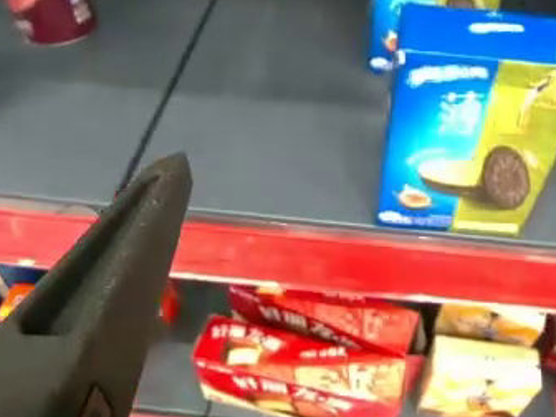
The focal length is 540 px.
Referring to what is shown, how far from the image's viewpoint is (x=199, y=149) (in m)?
0.401

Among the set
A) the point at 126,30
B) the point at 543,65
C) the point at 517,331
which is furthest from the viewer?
the point at 517,331

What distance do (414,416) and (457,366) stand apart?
122mm

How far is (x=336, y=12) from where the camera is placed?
1.685 ft

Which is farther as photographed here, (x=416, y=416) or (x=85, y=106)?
(x=416, y=416)

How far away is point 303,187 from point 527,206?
0.481 ft

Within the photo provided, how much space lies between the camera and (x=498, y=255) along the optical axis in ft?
1.090

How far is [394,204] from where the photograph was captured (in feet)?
1.065

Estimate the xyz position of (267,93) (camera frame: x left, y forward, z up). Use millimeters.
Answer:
(8, 440, 93)

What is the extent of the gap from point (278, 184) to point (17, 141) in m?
0.190

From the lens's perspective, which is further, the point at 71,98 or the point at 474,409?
the point at 474,409

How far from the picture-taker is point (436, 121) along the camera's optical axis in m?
0.272

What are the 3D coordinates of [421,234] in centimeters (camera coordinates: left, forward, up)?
(-9.2, 34.0, -1.6)

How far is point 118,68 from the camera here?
1.529ft

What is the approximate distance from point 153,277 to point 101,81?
0.388 metres

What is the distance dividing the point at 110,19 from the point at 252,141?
0.687ft

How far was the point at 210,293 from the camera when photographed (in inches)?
30.53

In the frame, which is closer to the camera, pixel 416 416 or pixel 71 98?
pixel 71 98

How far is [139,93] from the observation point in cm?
44.5

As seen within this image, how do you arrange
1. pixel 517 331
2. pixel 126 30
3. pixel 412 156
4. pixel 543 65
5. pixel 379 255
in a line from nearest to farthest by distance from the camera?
pixel 543 65 < pixel 412 156 < pixel 379 255 < pixel 126 30 < pixel 517 331

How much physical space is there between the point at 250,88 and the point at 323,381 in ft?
1.083

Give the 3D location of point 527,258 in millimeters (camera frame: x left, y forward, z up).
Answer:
(-160, 331, -33)

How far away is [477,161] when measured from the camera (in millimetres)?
288
